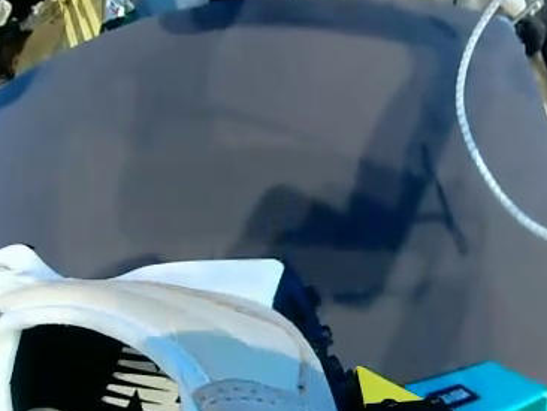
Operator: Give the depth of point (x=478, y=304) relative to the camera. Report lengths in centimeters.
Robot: 36.5 cm, roughly.
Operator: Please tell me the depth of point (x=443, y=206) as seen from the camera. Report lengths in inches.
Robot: It's roughly 15.4 in from the lens.
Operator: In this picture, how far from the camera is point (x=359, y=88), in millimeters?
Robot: Somewhere near 426 mm.
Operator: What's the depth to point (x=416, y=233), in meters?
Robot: Around 0.387 m.
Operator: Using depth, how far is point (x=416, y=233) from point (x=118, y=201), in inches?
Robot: Somewhere around 16.2 in.
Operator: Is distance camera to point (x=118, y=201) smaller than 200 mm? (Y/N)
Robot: N.
